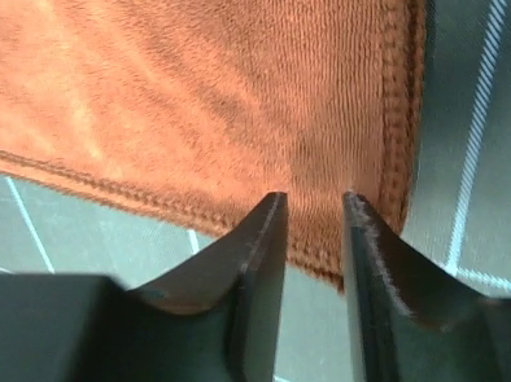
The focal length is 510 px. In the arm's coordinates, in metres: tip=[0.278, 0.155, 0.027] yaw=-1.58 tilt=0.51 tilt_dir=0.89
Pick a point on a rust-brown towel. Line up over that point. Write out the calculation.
Rust-brown towel: pixel (162, 26)
Going straight down, the gripper lands at: (326, 185)
Gap right in the image ≈ -0.053 m
Gap up in the image ≈ 0.044 m
Image right, in the arm's axes = (cos(yaw), sin(yaw)) = (cos(-1.58), sin(-1.58)) = (-0.009, -1.000)
Image up, in the arm's axes = (-sin(yaw), cos(yaw)) = (1.000, -0.009)
Move = gap right * image right + gap up * image up = -0.053 * (-0.009, -1.000) + 0.044 * (1.000, -0.009) = (0.044, 0.053) m
New position = tip + move = (0.278, 0.155) + (0.044, 0.053) = (0.322, 0.208) m
Distance to move = sqrt(0.044^2 + 0.053^2) = 0.069 m
Lined up to begin with (within 0.02 m)? 0.069 >= 0.02, so no
